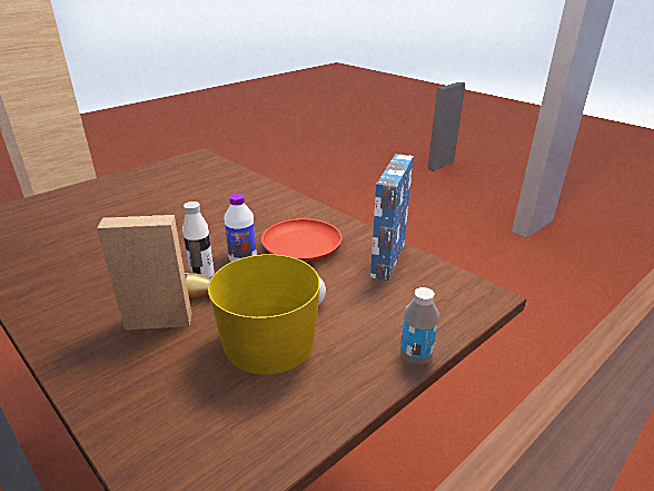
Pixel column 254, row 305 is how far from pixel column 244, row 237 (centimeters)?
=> ~19.4 cm
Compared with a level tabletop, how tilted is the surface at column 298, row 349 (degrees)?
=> ~83 degrees
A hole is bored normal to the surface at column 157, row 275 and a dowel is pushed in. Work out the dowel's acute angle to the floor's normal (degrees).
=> ~90 degrees
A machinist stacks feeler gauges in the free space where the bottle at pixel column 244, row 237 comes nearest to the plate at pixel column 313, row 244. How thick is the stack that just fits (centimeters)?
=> ~1.6 cm
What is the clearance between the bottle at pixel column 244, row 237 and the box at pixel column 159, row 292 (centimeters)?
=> ~18.7 cm
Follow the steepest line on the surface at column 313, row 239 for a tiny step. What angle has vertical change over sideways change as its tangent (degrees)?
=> ~0 degrees
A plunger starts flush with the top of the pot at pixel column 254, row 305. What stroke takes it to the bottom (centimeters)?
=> ~12.2 cm
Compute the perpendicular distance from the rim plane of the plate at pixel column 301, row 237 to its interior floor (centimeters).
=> ~1.9 cm
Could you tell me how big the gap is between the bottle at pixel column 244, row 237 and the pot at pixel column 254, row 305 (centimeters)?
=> ~18.0 cm
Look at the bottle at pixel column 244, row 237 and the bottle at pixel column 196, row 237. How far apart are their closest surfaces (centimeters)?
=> ~4.6 cm
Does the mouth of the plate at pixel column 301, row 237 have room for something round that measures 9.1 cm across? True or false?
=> true
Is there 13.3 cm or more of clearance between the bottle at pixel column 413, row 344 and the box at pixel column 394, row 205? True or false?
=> true
